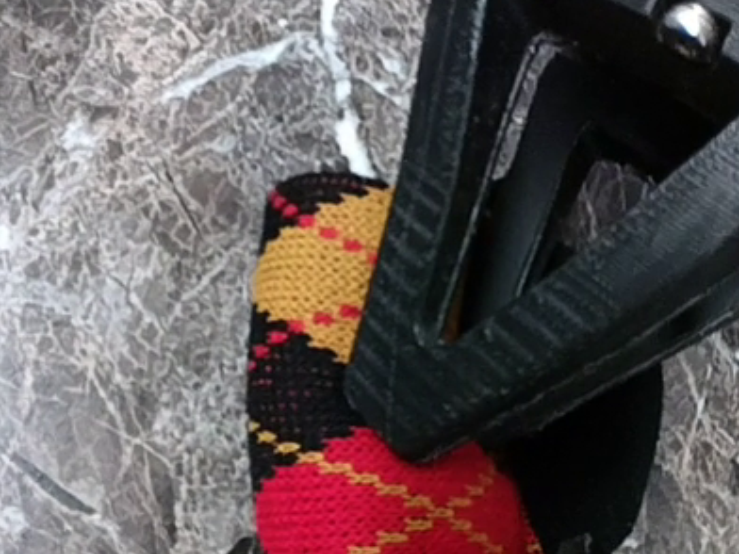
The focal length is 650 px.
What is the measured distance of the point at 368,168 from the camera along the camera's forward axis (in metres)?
0.14

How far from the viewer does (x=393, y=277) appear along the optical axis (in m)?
0.08

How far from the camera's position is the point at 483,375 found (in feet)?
0.25

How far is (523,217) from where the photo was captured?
3.60 inches

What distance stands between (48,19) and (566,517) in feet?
0.49

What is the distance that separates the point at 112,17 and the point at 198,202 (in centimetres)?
5.2

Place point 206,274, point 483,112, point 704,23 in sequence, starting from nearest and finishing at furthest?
point 704,23
point 483,112
point 206,274

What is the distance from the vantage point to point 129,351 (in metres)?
0.11

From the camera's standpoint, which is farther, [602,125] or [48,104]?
[48,104]

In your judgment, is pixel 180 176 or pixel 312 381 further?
pixel 180 176

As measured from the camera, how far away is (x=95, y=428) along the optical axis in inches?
3.99

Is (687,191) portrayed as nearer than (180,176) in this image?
Yes

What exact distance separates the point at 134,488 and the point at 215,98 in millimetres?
80

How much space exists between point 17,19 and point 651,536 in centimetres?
18.1

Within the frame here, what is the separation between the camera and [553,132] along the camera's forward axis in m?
0.09

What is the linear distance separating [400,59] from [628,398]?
0.09 metres

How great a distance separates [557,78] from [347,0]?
8.4 centimetres

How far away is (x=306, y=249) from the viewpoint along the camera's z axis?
3.67 inches

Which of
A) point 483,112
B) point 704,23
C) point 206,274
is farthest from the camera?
point 206,274

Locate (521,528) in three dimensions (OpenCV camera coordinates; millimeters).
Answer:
(23, 39, 92)

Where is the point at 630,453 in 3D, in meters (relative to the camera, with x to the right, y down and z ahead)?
(0.050, 0.035, 0.115)

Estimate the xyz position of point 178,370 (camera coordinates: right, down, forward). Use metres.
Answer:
(-0.034, 0.016, 0.110)

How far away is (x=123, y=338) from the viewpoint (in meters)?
0.11
